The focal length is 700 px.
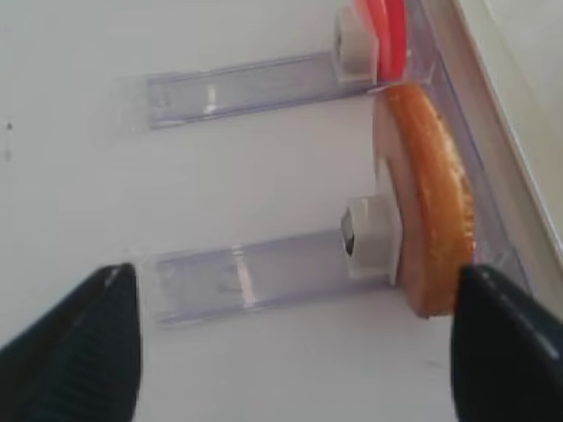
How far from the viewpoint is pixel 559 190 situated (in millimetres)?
355

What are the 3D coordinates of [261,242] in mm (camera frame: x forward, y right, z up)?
(349, -10, -15)

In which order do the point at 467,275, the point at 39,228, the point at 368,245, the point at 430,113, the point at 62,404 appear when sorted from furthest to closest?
1. the point at 39,228
2. the point at 368,245
3. the point at 430,113
4. the point at 467,275
5. the point at 62,404

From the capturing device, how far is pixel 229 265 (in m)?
0.34

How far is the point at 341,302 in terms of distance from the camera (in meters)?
0.33

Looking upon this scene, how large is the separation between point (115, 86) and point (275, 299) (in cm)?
16.1

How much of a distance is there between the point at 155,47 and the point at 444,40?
0.17 meters

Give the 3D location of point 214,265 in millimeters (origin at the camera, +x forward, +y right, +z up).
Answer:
(344, -32, -26)

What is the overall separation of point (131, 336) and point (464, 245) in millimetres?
164

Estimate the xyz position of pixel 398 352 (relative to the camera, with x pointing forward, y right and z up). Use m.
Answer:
(0.320, 0.052, -0.062)

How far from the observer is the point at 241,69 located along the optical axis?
403mm

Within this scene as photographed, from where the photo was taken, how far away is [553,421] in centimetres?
8.1

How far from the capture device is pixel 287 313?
33.1 cm

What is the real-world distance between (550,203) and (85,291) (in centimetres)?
29.5

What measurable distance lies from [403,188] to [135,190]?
15.4cm

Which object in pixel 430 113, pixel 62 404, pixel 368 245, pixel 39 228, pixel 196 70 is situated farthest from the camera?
pixel 196 70

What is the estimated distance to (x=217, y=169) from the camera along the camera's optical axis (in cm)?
37.1

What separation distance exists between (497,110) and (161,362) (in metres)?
0.21

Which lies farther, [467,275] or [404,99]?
[404,99]

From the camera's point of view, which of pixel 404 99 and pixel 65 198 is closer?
pixel 404 99

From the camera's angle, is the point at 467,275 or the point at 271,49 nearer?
the point at 467,275

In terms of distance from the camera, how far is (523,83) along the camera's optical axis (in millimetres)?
387

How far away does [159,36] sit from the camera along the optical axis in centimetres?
41.9
